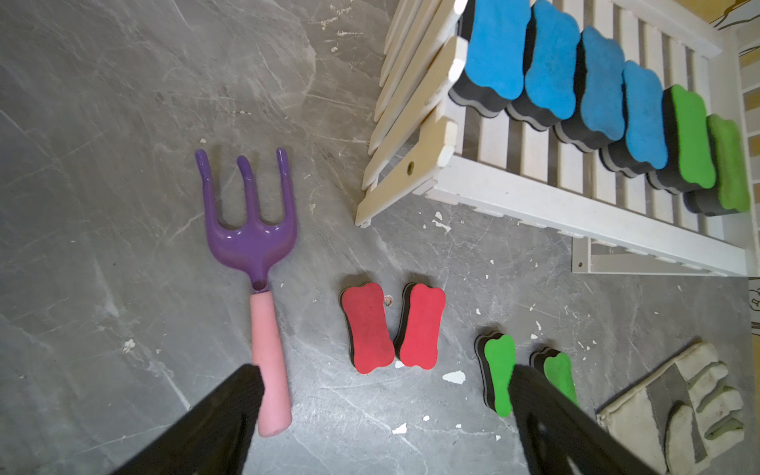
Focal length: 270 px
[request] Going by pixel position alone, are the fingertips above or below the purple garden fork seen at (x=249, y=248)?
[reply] below
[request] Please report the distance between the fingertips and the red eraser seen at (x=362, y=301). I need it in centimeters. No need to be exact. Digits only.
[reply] 14
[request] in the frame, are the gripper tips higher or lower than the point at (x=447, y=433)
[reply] higher
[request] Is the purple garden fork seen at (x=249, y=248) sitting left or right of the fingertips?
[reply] left
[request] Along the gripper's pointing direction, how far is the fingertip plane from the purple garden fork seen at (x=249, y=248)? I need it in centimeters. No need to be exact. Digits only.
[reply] 13
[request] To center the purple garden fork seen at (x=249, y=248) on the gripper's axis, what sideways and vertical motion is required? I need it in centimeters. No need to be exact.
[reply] left 11, down 3
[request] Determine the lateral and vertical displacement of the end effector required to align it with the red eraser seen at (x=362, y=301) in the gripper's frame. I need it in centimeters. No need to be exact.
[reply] left 2, down 7
